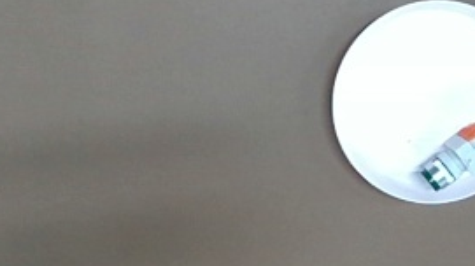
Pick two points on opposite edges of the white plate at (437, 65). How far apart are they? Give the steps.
True size ~ 18.4 cm
Edge pixels: (435, 0), (435, 202)
Apparent size = 202 - 0 = 202 px
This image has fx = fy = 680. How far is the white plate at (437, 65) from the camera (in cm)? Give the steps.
Distance = focal length * true size / apparent size = 680 * 18.4 / 202 = 61.9 cm
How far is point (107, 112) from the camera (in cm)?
62.8
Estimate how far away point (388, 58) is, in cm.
61.4
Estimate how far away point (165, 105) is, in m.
0.626
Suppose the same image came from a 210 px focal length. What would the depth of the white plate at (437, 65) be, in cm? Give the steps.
Distance = focal length * true size / apparent size = 210 * 18.4 / 202 = 19.1 cm
